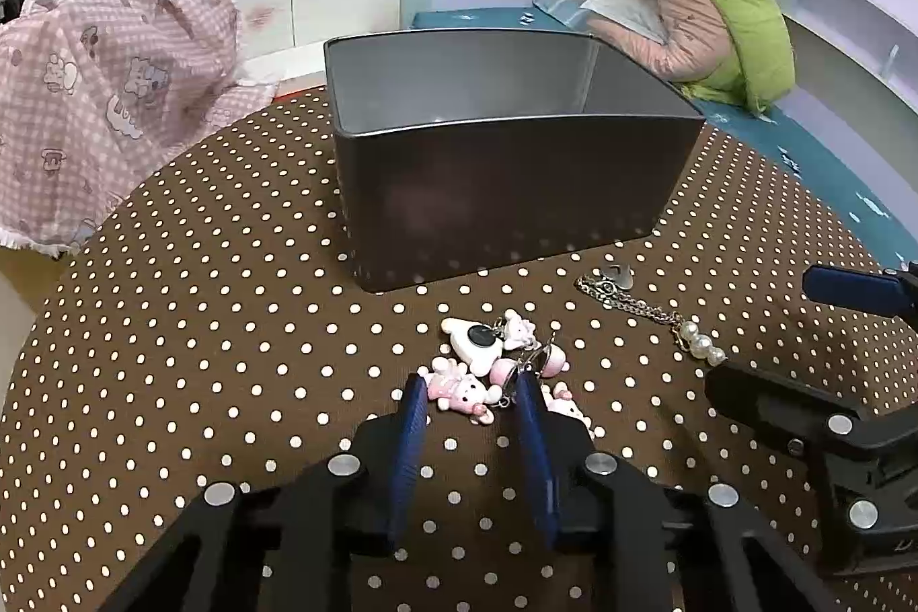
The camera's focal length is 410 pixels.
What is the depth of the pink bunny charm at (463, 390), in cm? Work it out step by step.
Physical size ~ 2.6 cm
Edges: (420, 375), (496, 402)
Size in the image = sqrt((496 - 420)**2 + (402 - 375)**2) = 81 px
Depth = focal length * physical size / size in the image = 410 * 2.6 / 81 = 13.2 cm
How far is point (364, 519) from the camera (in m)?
0.063
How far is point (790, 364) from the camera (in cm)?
14.7
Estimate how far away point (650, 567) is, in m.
0.047
